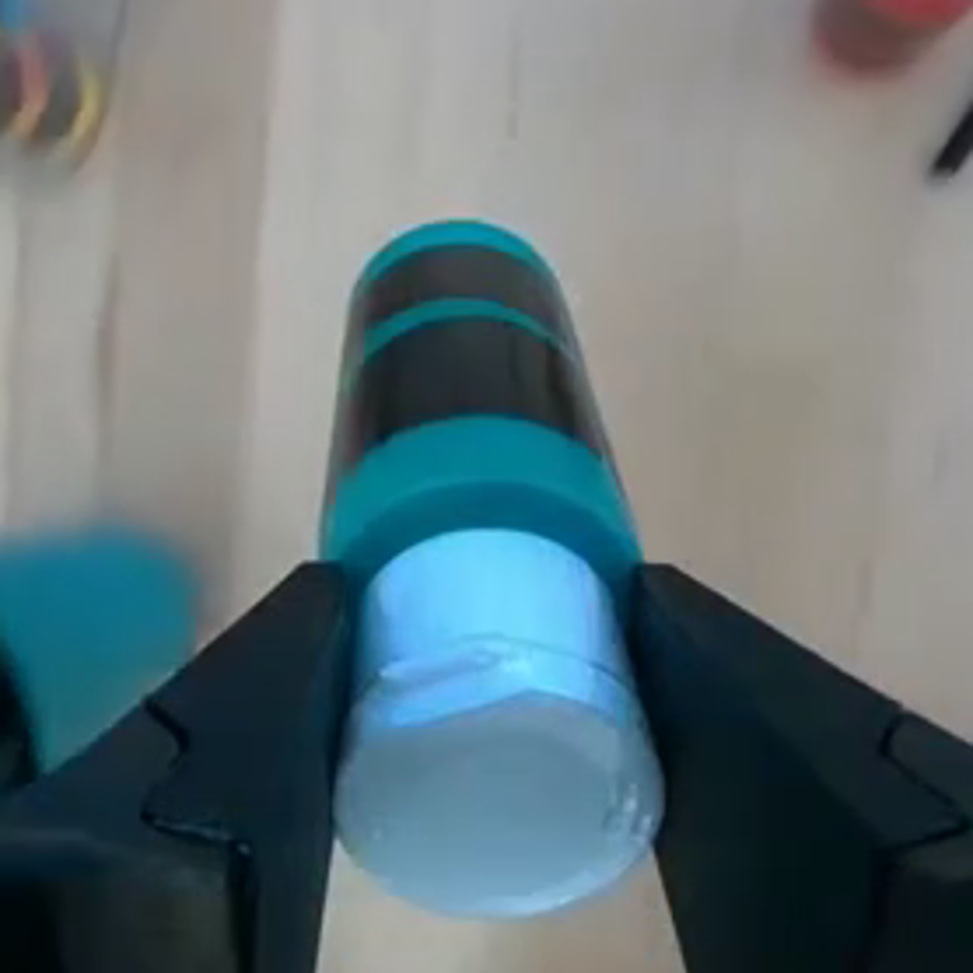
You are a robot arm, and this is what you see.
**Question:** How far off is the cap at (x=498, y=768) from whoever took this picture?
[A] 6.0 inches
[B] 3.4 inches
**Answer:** [B] 3.4 inches

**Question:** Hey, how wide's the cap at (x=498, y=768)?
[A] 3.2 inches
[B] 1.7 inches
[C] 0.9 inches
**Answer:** [C] 0.9 inches

